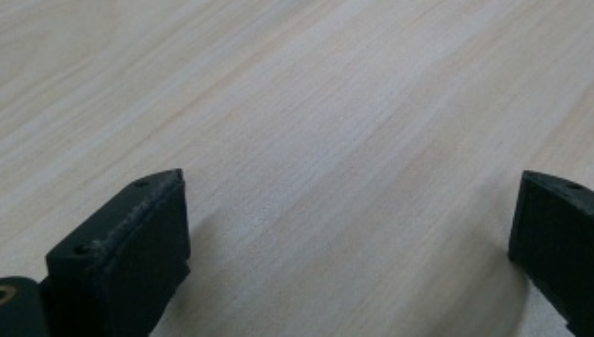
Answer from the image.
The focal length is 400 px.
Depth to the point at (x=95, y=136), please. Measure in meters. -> I'd say 0.125 m.
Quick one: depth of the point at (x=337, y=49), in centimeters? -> It's about 13.7 cm away.
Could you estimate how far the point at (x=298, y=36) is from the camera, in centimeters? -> Roughly 14.1 cm.
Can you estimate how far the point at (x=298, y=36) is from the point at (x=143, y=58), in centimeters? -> Around 5.4 cm.
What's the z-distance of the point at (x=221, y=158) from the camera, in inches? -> The point at (x=221, y=158) sits about 4.7 in away.
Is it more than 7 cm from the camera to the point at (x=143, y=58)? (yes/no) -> yes
